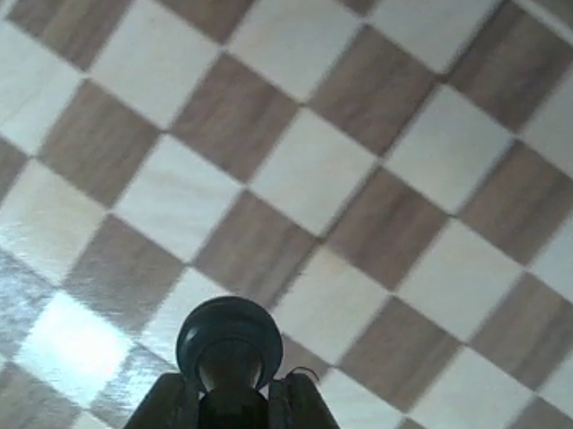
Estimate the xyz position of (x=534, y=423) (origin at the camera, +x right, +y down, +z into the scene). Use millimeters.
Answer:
(81, 69, 222)

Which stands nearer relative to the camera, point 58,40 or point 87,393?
point 58,40

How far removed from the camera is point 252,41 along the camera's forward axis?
19.0 centimetres

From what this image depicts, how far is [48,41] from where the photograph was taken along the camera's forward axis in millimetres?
186

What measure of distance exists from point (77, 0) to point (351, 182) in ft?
0.326

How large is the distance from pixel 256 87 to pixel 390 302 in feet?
0.263

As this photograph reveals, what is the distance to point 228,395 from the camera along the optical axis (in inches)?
3.57

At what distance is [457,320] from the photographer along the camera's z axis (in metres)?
0.212

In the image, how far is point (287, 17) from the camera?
189 millimetres

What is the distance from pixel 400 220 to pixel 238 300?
0.104m

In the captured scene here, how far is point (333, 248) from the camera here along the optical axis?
20.4 centimetres

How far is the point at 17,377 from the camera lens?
0.680 ft

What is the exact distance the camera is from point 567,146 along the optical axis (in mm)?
202

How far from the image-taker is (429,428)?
0.220 metres

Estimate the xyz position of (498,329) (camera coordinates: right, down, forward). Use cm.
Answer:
(6.7, 3.7, 21.4)

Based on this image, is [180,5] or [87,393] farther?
[87,393]

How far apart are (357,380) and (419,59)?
0.341 feet

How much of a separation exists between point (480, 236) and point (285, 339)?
0.069m

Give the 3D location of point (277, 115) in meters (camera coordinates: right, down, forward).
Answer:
(-0.003, -0.030, 0.195)

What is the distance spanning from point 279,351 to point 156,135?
10.3 cm
